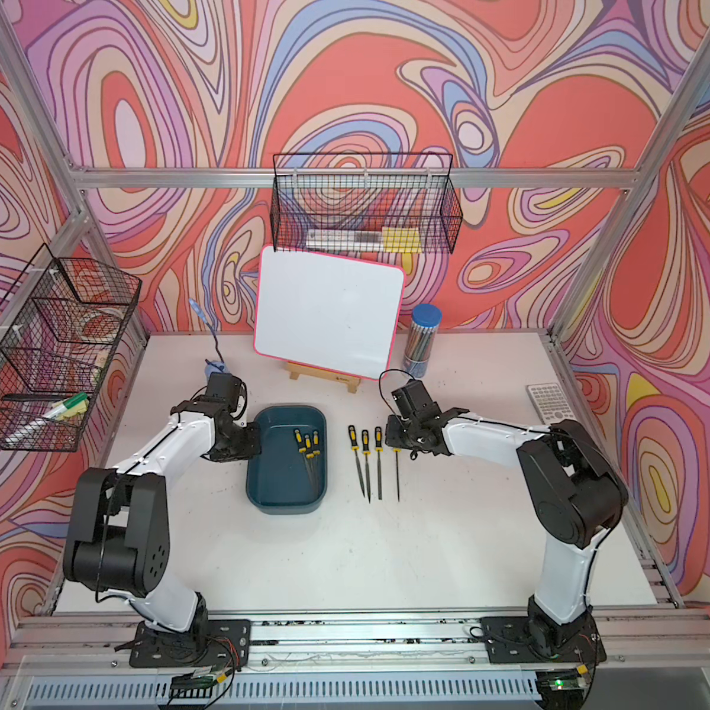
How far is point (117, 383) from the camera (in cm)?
113.7
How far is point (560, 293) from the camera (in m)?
1.168
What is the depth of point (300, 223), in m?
1.018
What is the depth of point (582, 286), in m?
1.127
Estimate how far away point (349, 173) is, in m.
0.899
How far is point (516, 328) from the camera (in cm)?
126.3
